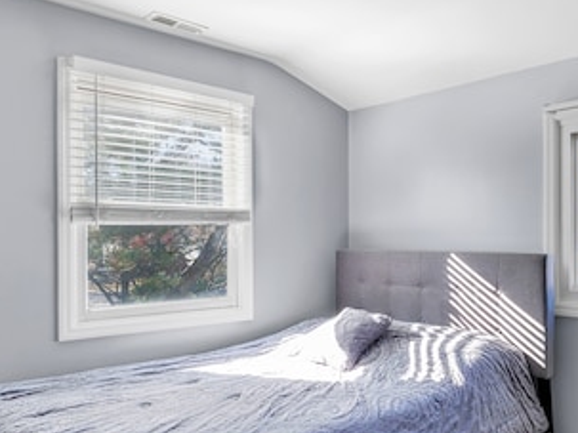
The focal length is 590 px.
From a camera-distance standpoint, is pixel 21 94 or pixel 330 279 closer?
pixel 21 94

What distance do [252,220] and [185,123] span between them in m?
0.64

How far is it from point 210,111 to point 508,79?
1679 millimetres

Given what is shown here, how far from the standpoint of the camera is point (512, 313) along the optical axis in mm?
2877

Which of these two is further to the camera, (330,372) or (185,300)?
(185,300)

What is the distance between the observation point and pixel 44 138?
3119 millimetres

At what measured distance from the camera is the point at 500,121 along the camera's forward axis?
10.6 ft

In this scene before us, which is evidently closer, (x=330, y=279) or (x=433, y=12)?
(x=433, y=12)

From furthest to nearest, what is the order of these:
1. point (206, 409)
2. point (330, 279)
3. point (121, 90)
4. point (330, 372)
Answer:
point (330, 279) → point (121, 90) → point (330, 372) → point (206, 409)

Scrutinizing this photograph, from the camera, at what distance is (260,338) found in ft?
11.9

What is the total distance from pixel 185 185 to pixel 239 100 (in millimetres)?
600

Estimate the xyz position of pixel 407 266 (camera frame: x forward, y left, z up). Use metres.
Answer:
(3.47, -0.71, -0.30)

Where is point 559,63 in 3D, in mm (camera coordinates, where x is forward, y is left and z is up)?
(2980, -1401, 794)

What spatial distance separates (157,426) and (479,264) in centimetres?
184

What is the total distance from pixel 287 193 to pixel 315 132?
49 cm

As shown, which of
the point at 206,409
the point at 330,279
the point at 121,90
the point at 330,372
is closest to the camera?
the point at 206,409

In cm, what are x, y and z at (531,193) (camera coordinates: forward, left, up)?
(304, -129, 13)

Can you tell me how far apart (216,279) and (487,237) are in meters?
1.60

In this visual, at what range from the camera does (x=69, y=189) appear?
3.14m

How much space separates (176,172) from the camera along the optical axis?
11.5 ft

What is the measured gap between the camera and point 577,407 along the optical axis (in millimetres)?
2773

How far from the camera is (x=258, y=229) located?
146 inches

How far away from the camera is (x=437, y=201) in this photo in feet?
11.7
